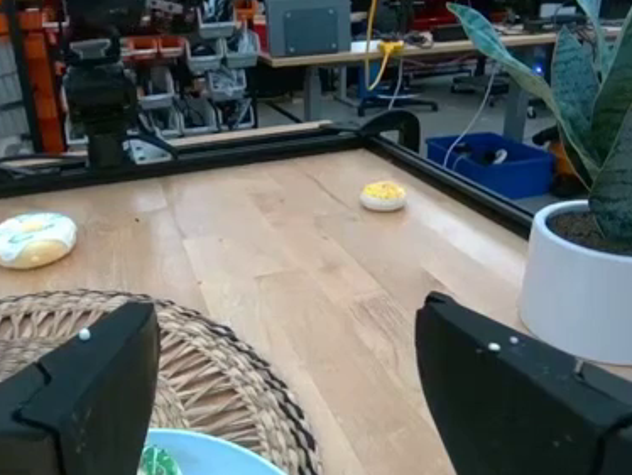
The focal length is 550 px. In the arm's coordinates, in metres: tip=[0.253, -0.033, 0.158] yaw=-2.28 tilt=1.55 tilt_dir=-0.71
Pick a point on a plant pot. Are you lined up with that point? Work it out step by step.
Plant pot: pixel (612, 276)
Where the gripper would land if it went straight down: below the picture
Error right in the picture ≈ 0.203 m
Error up in the picture ≈ 0.192 m
Picture right, in the arm's axes = (cos(yaw), sin(yaw)) = (cos(-2.28), sin(-2.28)) = (-0.651, -0.759)
Picture up, in the arm's axes = (-sin(yaw), cos(yaw)) = (0.759, -0.651)
Move = error right × picture right + error up × picture up = 0.203 × (-0.651, -0.759) + 0.192 × (0.759, -0.651) = (0.014, -0.279) m
Goal = tip + move = (0.253, -0.033) + (0.014, -0.279) = (0.267, -0.312) m
Distance to move = √(0.014² + (-0.279)²) = 0.279 m
Lined up (within 0.02 m)? 0.279 ≥ 0.02, so no
